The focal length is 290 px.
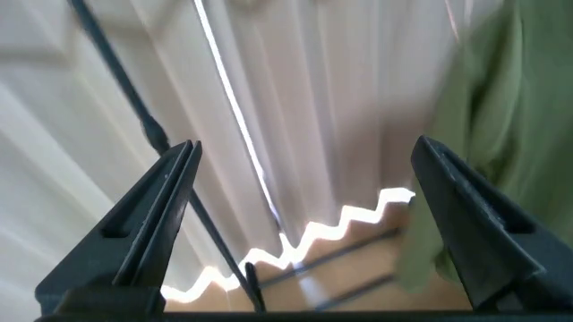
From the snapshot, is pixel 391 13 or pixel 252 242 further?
pixel 252 242

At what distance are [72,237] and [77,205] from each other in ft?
0.403

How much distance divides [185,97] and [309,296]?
0.788 meters

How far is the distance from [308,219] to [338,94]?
54.1 centimetres

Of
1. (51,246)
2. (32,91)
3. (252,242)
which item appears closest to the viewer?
(32,91)

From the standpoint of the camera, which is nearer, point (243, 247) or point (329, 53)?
point (329, 53)

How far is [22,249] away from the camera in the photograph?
0.784 metres

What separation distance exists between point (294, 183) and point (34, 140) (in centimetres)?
65.9

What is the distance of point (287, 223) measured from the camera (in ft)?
3.312

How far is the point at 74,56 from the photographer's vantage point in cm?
53.8

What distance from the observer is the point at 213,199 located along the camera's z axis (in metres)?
0.886

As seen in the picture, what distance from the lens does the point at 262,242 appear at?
1084mm

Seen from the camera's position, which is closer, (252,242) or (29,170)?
(29,170)

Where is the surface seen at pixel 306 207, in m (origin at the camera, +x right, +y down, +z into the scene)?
(0.089, 0.175, 1.075)

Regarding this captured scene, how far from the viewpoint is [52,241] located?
79.4cm

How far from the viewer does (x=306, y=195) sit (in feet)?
3.341

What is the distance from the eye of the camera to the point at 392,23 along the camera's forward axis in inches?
27.65

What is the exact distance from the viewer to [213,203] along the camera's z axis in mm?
894

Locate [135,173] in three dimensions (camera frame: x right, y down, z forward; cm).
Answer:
(-37.3, 3.5, 74.0)

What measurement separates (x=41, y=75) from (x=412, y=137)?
993mm

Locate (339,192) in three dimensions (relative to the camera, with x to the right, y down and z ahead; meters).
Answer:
(0.205, 0.116, 1.043)

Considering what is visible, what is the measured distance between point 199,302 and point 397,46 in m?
1.076

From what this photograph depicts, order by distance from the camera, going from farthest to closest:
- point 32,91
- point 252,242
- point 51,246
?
point 252,242, point 51,246, point 32,91
